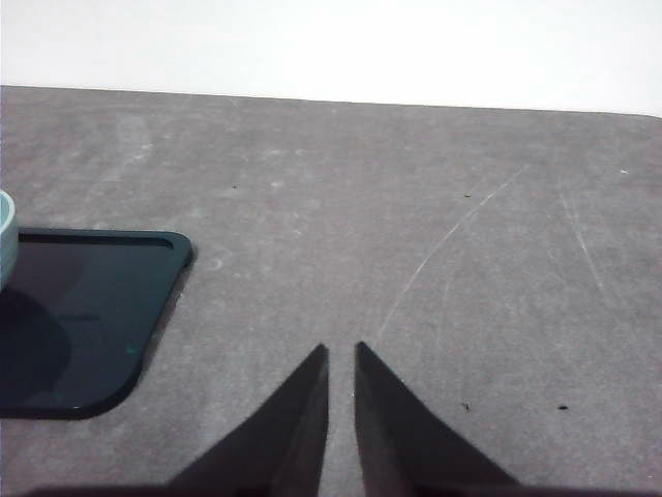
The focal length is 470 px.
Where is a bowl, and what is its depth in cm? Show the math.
Pixel: (7, 211)
Edge pixels: (9, 195), (9, 279)
Size in the image = 279 - 195 = 84 px
Physical size ≈ 5.2 cm
Distance from the camera = focal length * physical size / size in the image = 470 * 5.2 / 84 = 29.1 cm
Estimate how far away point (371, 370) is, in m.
0.10
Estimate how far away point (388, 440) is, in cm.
7.8
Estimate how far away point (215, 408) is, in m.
0.24
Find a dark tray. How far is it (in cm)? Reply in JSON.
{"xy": [84, 299], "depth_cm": 30.0}
